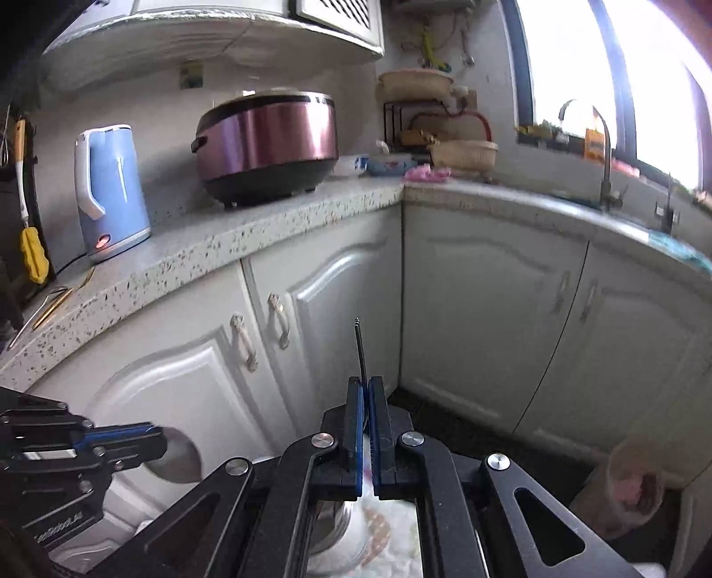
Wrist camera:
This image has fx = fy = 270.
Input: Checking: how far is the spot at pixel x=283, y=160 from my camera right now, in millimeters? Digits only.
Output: 407
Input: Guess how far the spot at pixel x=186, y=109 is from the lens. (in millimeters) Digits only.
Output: 488
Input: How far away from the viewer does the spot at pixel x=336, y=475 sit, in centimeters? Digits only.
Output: 6.9
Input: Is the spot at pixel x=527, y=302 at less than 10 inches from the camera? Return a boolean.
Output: False
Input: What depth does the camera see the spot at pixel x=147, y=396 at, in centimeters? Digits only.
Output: 28.3
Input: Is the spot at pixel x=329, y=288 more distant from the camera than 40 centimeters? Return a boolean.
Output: True
